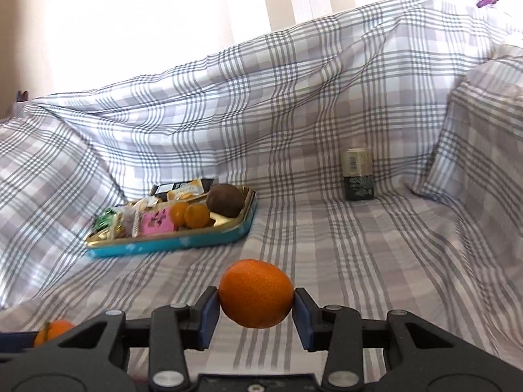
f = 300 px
The small can @ <357, 159> to the brown fruit @ <224, 199>, how far?
I'd say 237mm.
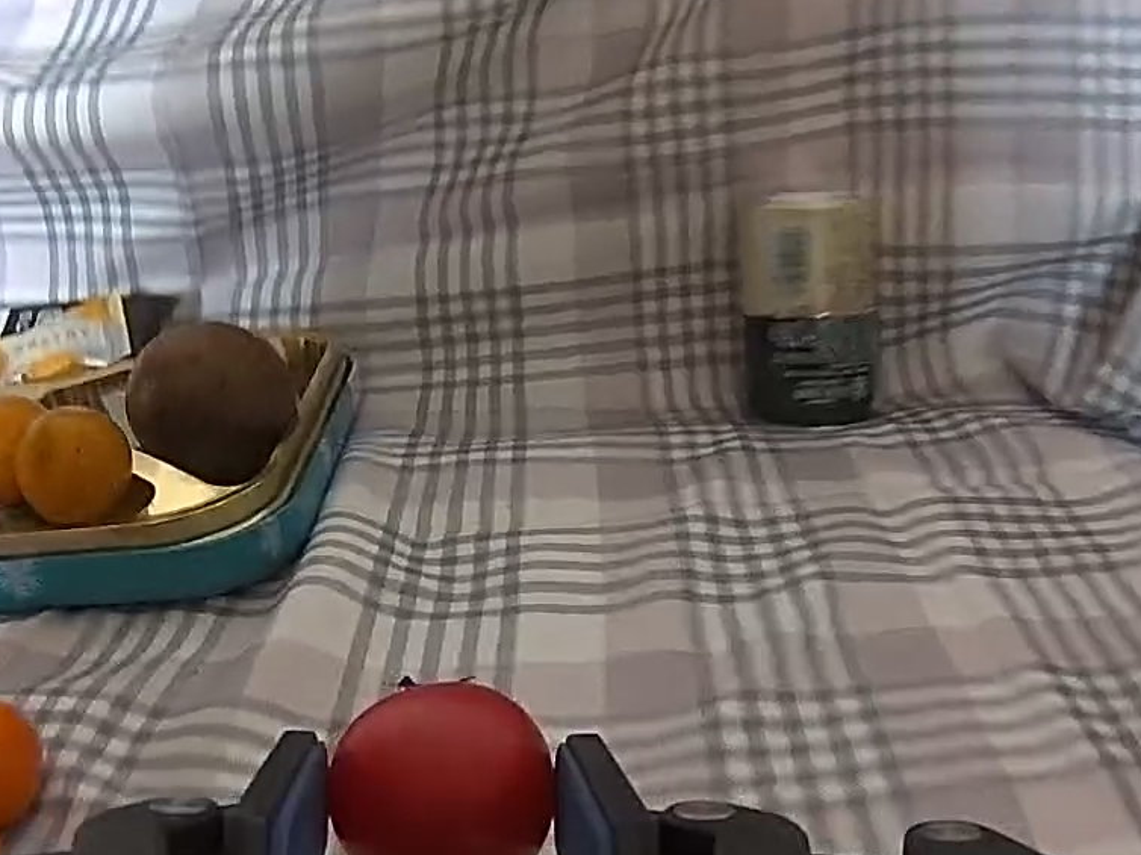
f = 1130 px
The brown fruit @ <208, 388> to the small can @ <804, 251>, how far?
I'd say 232mm.
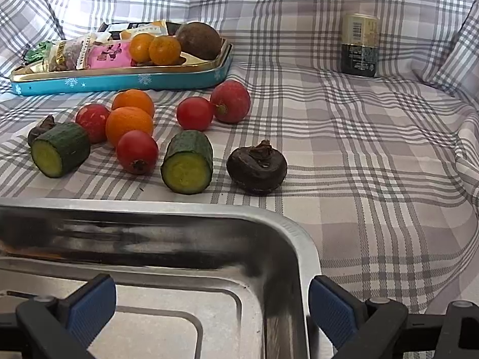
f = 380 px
The red fruit @ <230, 96> to the steel tray @ <211, 282>, how far?
I'd say 190mm.
